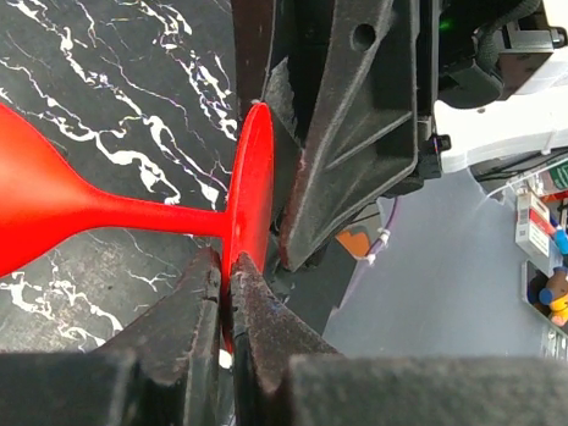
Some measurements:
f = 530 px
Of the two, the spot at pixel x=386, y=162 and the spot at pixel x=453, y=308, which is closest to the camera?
the spot at pixel x=386, y=162
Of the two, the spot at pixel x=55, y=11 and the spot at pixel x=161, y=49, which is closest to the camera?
the spot at pixel x=55, y=11
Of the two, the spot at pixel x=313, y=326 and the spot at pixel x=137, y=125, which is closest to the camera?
the spot at pixel x=137, y=125
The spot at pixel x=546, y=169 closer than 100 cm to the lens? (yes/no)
yes
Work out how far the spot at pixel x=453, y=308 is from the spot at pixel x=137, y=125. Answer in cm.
45.9 cm
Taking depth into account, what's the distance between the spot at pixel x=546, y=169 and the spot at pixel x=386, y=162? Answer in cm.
64.9 cm
